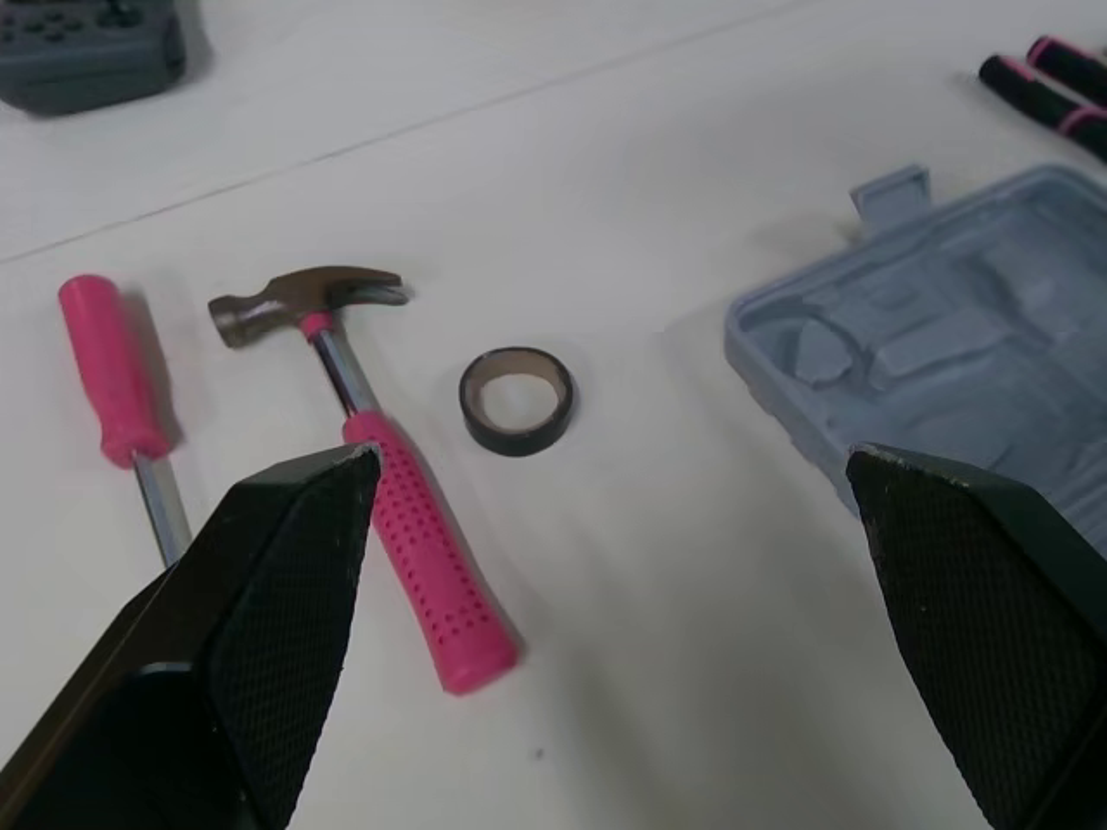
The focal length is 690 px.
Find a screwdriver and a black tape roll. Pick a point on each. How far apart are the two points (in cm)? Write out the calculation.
Screwdriver: pixel (109, 362), depth ≈ 24.6 cm
Black tape roll: pixel (493, 363), depth ≈ 26.1 cm
Offset across the image ≈ 13.8 cm
Depth offset = 26.1 − 24.6 = 1.5 cm
Total distance = √(offset across the image² + depth offset²) = √(13.8² + 1.5²) = 13.9 cm
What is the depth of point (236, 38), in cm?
40.1
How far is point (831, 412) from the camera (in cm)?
24.5
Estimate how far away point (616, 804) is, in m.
0.184
